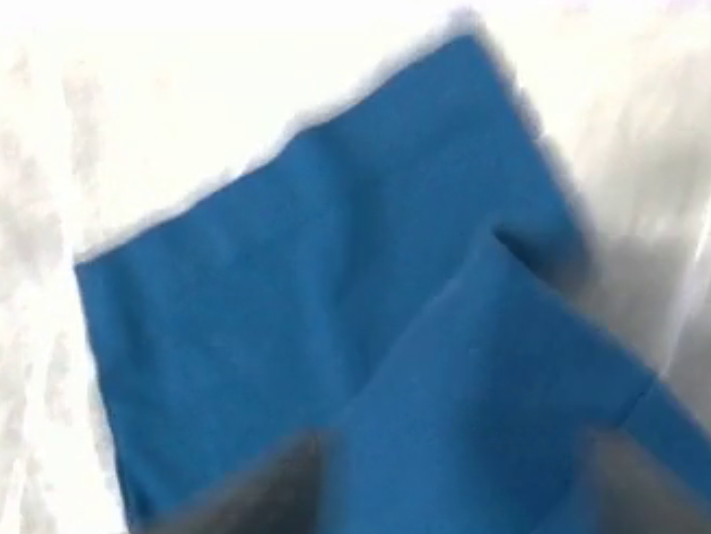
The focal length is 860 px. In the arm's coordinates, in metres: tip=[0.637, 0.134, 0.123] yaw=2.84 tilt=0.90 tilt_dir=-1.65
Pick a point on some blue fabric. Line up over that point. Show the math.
Blue fabric: at (360, 293)
Where the gripper would land: (560, 411)
Offset right in the image ≈ -0.063 m
Offset up in the image ≈ 0.035 m
Image right, in the arm's axes = (cos(yaw), sin(yaw)) = (cos(2.84), sin(2.84)) = (-0.955, 0.297)
Image up, in the arm's axes = (-sin(yaw), cos(yaw)) = (-0.297, -0.955)
Move = offset right × image right + offset up × image up = -0.063 × (-0.955, 0.297) + 0.035 × (-0.297, -0.955) = (0.050, -0.052) m
Goal = tip + move = (0.637, 0.134) + (0.050, -0.052) = (0.687, 0.082) m
Distance to move = √(0.050² + (-0.052)²) = 0.072 m
Lined up before moving (within 0.02 m)? 0.072 ≥ 0.02, so no
